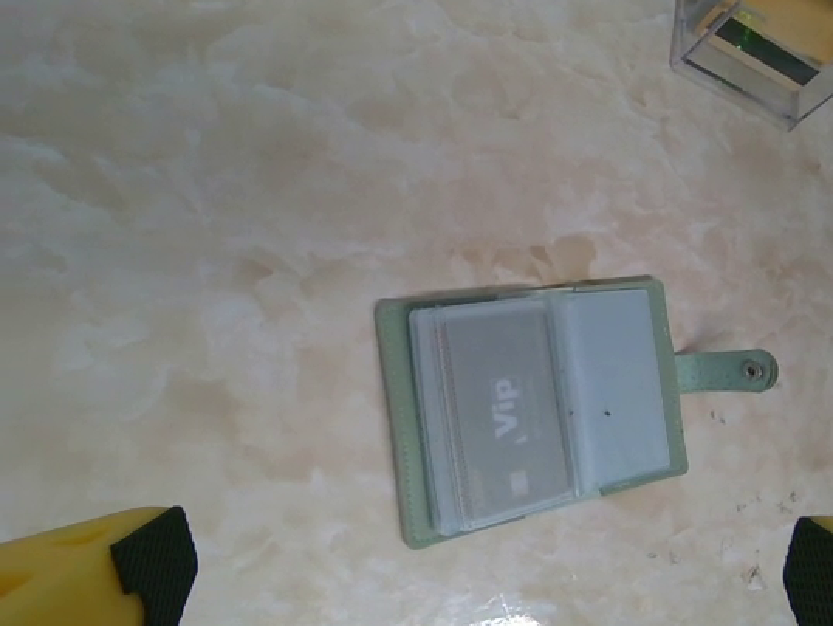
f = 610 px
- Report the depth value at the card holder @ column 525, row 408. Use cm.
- 27.9cm.
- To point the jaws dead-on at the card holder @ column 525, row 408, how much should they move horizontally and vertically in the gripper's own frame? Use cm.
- Right 1.6cm, then down 8.7cm.
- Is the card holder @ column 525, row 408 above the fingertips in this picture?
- Yes.
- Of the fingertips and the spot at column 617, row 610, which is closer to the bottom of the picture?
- The spot at column 617, row 610.
